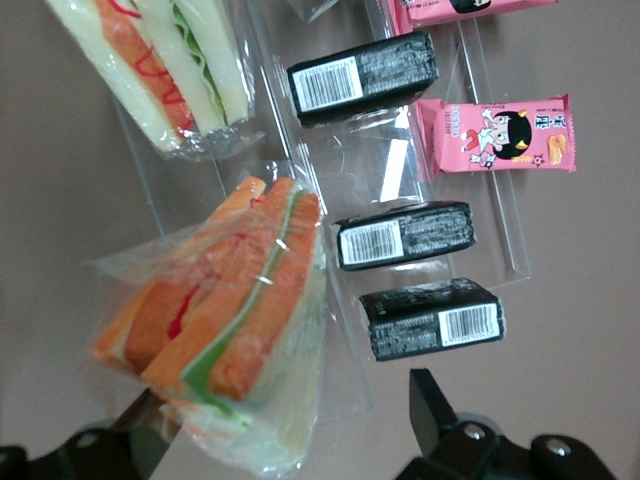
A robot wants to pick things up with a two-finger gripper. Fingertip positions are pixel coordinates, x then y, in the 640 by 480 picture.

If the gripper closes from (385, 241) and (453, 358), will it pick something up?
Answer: No

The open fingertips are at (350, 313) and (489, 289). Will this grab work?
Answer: Yes

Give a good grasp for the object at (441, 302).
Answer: [[361, 348], [486, 282]]

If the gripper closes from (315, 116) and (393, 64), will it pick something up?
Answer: No

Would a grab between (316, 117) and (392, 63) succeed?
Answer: No

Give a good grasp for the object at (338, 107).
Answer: [[342, 43], [365, 136]]

